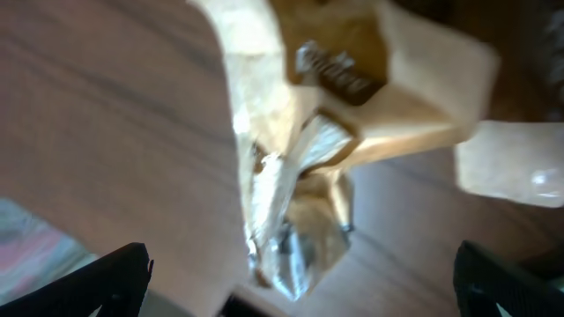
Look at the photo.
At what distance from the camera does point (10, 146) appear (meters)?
Roughly 0.277 m.
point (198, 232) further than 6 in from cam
Yes.
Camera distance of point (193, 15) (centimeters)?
Roughly 18.2 cm.
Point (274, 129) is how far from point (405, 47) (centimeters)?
Roughly 10.2 cm.
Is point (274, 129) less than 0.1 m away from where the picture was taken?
No.
